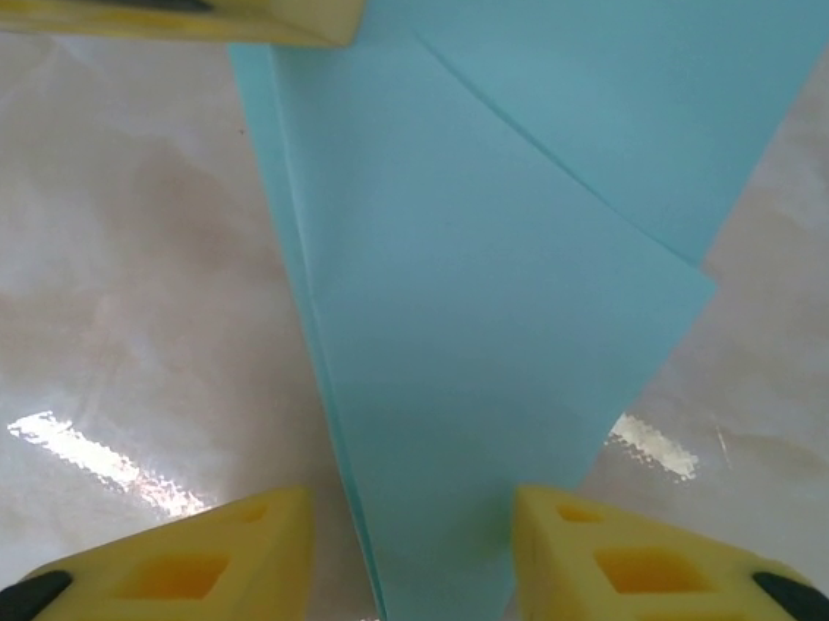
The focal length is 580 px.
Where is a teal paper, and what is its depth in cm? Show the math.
Pixel: (489, 314)
Opposite edges: (312, 355), (674, 258)
Size in the image = sqrt((674 - 312)^2 + (355 - 258)^2) = 375 px
Actual size: about 6.6 cm
Depth = focal length * actual size / size in the image = 580 * 6.6 / 375 = 10.2 cm
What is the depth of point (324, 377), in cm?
10.0
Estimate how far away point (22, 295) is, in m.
0.100
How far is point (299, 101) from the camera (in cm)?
9.8
